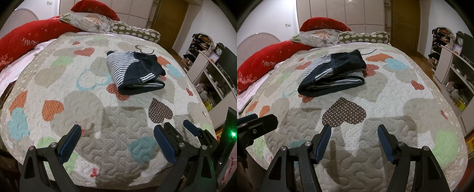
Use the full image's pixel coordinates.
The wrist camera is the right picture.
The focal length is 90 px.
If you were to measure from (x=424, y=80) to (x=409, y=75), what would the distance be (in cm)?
6.3

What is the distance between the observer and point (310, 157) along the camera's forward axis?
0.197 ft

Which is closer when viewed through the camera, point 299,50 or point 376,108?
point 376,108

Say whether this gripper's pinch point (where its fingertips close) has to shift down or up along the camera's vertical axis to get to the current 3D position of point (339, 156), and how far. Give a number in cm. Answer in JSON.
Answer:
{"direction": "down", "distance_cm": 3.9}

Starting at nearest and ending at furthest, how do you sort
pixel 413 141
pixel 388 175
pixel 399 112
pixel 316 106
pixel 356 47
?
pixel 388 175, pixel 413 141, pixel 399 112, pixel 316 106, pixel 356 47

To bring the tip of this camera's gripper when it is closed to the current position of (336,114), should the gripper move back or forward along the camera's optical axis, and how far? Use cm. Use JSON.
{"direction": "forward", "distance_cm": 3.2}

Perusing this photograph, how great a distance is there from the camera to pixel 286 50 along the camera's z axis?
19.99 inches

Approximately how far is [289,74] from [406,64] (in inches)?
19.37

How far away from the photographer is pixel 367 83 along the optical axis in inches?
8.56

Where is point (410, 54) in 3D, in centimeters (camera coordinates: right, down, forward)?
(165.0, -137.1, 201.4)

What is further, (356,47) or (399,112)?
(356,47)

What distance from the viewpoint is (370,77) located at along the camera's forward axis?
0.768ft

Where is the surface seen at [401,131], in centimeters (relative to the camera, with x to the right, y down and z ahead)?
(7.6, 4.7, 12.7)

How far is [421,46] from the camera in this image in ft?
5.86

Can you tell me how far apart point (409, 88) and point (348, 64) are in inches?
6.36

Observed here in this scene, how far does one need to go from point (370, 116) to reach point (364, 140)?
0.148 feet

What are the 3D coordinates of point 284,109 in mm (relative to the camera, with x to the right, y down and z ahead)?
(-173, 19, 177)

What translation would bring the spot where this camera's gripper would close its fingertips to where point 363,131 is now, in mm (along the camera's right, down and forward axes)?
(14, 9, 3)

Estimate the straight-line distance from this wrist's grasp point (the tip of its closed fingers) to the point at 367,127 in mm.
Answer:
22

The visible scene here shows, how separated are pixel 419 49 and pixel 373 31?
5.440ft

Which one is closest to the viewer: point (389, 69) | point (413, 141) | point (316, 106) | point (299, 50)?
point (413, 141)

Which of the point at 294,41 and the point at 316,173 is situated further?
the point at 294,41

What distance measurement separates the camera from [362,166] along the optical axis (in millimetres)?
98

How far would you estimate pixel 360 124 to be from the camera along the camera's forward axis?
0.468 feet

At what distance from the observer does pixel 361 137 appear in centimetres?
12.6

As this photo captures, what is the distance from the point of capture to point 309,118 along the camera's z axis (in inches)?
6.21
